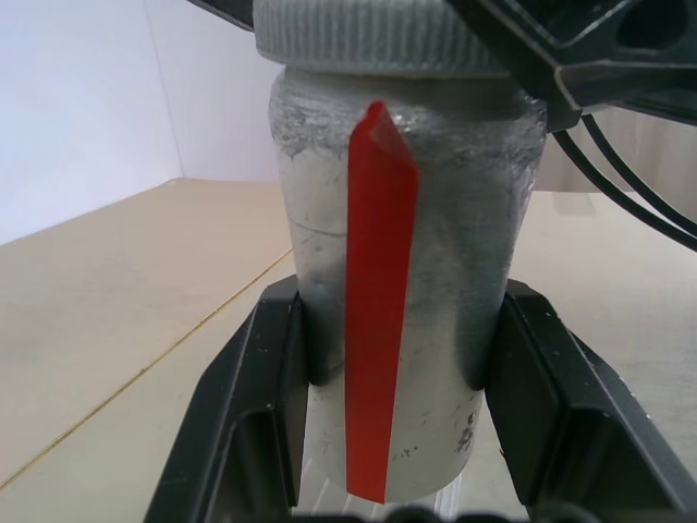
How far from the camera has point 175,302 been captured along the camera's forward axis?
0.384 m

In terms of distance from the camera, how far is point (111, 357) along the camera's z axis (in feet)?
1.028

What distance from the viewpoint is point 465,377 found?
0.261 feet

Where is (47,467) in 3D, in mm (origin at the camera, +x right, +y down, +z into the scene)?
(-162, 110, 226)

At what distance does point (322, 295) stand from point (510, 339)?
34 mm

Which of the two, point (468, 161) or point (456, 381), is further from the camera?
point (456, 381)

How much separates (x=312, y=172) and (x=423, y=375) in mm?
39

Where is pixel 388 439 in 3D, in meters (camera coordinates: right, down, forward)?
(0.007, 0.034, 0.084)

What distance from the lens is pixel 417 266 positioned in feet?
0.208

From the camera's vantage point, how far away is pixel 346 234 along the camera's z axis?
64mm

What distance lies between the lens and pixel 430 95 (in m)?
0.056

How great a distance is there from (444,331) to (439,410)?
0.020 m

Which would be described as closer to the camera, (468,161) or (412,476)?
(468,161)

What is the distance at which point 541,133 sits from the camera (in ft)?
0.203

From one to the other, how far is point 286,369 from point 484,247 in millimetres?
35

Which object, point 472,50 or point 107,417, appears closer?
point 472,50

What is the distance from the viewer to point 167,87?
2.584ft

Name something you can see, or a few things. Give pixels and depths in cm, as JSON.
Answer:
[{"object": "jar", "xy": [403, 315], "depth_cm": 6.8}]
